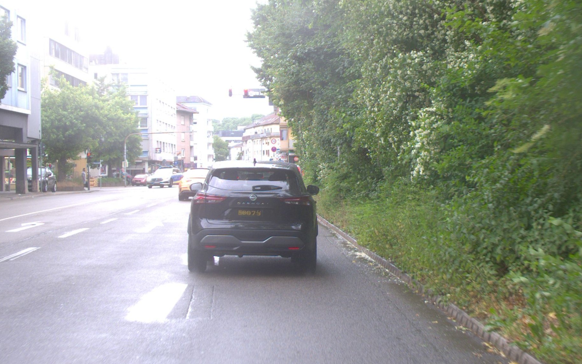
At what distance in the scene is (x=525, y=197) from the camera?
38.4 ft

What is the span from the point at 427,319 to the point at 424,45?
574cm

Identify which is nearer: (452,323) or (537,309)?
(537,309)

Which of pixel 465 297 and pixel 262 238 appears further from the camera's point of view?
pixel 262 238

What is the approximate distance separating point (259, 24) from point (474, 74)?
128 feet

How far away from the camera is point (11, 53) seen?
173 feet

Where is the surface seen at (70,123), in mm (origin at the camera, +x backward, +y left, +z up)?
(-78791, 15892, 4176)

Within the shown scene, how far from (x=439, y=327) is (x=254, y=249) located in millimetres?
4388

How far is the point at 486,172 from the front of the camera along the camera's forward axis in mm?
12687

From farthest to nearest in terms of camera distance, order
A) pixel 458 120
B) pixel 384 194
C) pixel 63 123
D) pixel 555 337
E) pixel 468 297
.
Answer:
pixel 63 123, pixel 384 194, pixel 458 120, pixel 468 297, pixel 555 337

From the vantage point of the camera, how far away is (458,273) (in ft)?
36.4

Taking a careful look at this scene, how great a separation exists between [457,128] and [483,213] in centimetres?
258

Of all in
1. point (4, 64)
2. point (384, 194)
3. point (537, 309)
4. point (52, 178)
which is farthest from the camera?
point (52, 178)

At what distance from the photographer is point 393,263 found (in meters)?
17.0

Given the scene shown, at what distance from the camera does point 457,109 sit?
13.8 meters

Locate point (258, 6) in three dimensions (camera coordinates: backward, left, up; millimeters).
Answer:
(-51383, 1512, 8183)

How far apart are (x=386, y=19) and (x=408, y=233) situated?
10.6 feet

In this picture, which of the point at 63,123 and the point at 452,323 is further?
the point at 63,123

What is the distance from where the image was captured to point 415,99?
1537 cm

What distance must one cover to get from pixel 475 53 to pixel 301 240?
3.44 m

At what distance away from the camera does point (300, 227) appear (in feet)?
47.3

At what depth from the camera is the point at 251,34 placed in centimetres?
5173

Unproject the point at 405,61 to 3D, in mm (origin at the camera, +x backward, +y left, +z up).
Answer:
(-14881, -1566, 1629)
